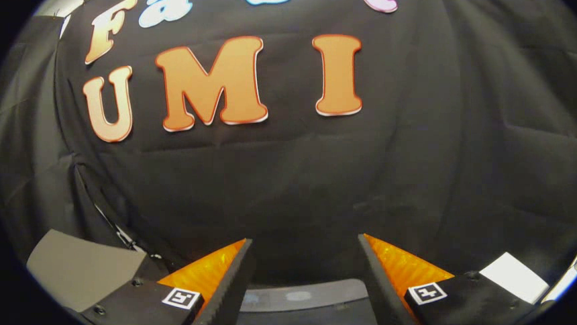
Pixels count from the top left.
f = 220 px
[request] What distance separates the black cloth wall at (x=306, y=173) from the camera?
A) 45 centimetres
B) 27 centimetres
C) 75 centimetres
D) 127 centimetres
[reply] C
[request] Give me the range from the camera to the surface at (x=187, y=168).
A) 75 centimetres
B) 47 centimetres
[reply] A
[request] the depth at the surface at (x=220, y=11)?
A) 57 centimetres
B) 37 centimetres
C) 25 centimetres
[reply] A
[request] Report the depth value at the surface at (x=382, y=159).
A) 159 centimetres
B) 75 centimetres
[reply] B
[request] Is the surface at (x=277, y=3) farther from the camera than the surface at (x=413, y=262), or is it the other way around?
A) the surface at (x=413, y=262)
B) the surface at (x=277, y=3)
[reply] B
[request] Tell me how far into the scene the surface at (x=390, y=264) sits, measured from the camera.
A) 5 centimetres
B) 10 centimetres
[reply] B
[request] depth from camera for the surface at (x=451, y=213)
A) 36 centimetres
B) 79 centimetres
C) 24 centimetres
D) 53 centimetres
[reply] B
